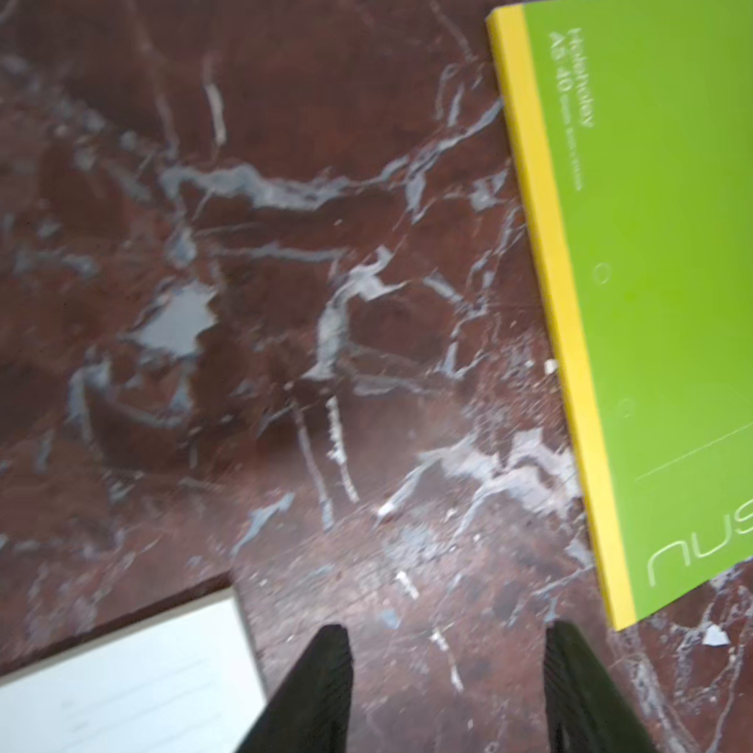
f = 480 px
Question: State the lateral offset of the green notebook at pixel (660, 87) with respect to the gripper tips. (Unit: mm) A rough figure will do. Spell it out.
Answer: right by seventy-seven millimetres

Question: What's the image-vertical offset of the green notebook at pixel (660, 87) from the gripper's line in the wrist camera, in mm? A rough figure will do. Spell it out.
Answer: up by ninety-six millimetres

Question: How far must I push the gripper forward so the fingertips line up with the green notebook at pixel (660, 87), in mm? A rough figure will do. Spell it out.
Answer: one hundred thirty-nine millimetres

